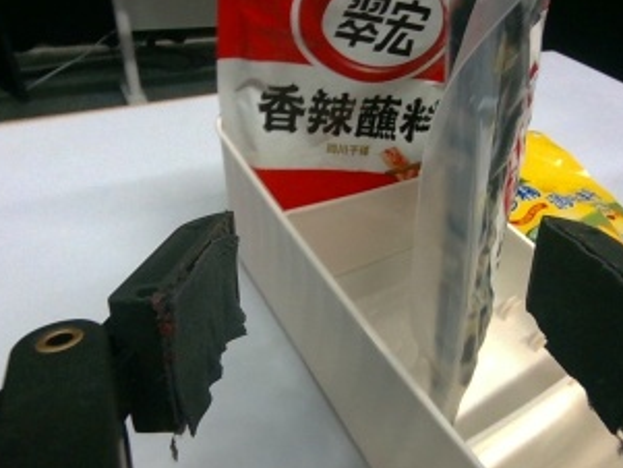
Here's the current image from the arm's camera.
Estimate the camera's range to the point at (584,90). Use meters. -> Roughly 0.576 meters.
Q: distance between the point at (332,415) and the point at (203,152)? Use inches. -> Roughly 9.6 inches.
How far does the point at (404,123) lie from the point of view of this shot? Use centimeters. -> The depth is 26.4 centimeters.
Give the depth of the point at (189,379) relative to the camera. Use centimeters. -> 7.5 centimeters or so.
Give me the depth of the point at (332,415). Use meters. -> Approximately 0.220 meters.
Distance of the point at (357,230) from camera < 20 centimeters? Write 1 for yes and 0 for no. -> 0
